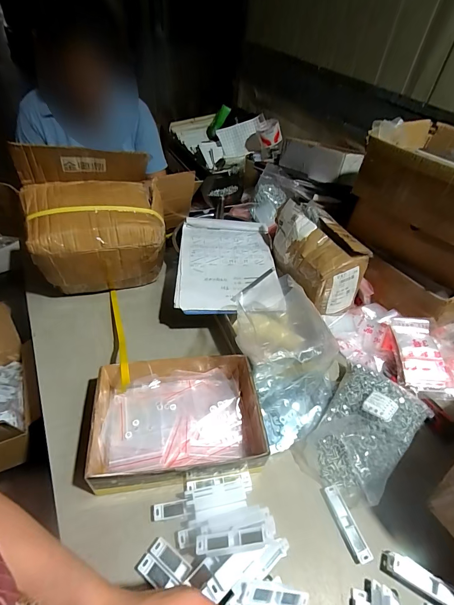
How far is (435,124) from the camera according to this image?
0.75m

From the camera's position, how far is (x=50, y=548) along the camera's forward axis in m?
0.32

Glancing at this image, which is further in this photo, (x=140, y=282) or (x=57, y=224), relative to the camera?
(x=140, y=282)

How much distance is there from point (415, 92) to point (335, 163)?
240 mm

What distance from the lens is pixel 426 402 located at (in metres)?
0.59

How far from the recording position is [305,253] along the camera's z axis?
2.195 ft

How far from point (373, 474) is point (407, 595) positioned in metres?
0.14

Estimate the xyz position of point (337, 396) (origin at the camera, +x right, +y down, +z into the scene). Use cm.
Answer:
(19.0, 16.3, 55.8)

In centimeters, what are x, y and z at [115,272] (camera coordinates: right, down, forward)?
(-22.9, -6.0, 66.0)

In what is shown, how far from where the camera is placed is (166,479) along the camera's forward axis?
0.46 metres

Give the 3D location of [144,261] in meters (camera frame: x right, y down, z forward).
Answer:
(-0.173, -0.087, 0.677)

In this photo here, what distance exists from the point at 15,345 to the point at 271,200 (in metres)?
0.75

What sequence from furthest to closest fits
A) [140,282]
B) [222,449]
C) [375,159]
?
[140,282], [375,159], [222,449]

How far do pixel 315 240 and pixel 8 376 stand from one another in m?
0.77

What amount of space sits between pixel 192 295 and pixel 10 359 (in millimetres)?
528

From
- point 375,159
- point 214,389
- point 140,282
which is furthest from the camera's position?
point 140,282

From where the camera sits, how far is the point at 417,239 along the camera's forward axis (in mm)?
668

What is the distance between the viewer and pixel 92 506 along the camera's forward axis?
1.487ft

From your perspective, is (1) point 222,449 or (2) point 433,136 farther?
(2) point 433,136

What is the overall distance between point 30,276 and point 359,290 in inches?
40.68

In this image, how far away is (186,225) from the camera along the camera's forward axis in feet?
2.59

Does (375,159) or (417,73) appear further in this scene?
(417,73)

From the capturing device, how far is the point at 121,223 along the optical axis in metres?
0.62
